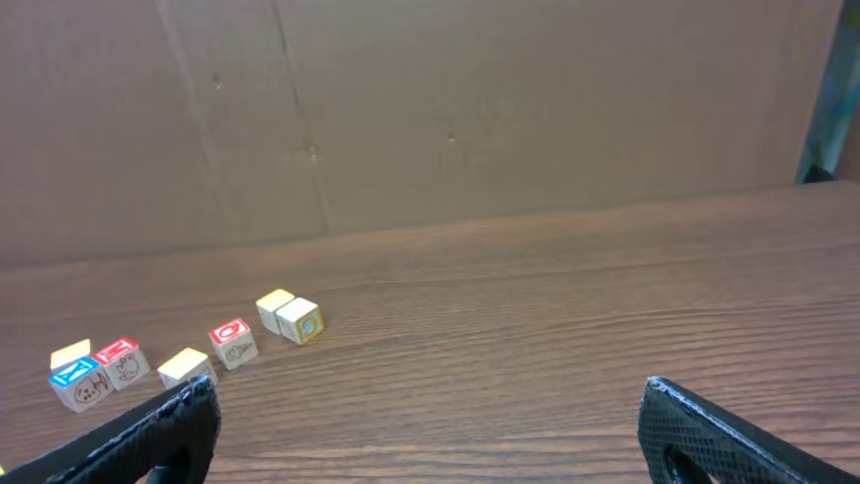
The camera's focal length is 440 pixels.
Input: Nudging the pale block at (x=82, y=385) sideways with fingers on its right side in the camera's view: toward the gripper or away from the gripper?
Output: away from the gripper
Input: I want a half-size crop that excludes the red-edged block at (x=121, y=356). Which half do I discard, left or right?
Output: left
